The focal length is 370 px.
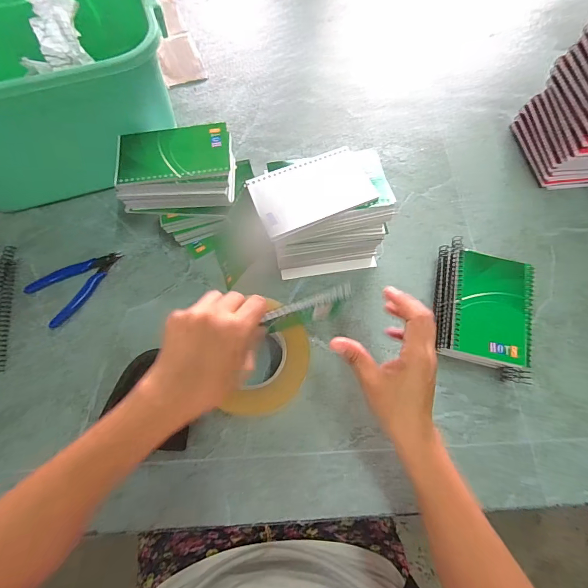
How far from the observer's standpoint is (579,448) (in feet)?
1.371

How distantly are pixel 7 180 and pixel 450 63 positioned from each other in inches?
29.54

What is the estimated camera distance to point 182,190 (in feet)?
1.443

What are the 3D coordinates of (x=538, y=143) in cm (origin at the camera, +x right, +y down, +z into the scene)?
(37.1, -22.8, 55.7)

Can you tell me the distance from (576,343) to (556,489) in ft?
0.594

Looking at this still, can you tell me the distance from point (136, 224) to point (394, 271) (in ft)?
1.222

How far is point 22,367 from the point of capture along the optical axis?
454mm

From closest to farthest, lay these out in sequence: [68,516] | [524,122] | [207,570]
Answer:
[68,516]
[207,570]
[524,122]

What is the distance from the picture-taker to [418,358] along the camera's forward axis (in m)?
0.311

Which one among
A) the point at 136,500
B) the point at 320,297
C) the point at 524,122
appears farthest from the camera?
the point at 524,122

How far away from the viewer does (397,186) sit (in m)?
0.561

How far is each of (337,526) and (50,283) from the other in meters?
0.519

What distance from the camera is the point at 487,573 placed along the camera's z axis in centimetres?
30.7

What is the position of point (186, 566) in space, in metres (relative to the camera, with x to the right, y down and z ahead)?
(-0.144, 0.366, 0.491)

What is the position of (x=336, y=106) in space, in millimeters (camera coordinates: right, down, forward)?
(73, -322, 628)

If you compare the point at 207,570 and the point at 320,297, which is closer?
the point at 320,297

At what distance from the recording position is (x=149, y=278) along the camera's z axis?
19.76 inches

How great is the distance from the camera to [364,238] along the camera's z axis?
0.464m

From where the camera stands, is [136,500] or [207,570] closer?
[136,500]

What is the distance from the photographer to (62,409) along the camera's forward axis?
432mm

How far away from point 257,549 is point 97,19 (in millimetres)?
785

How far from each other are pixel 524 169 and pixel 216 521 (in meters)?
0.644

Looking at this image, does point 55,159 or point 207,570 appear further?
point 55,159
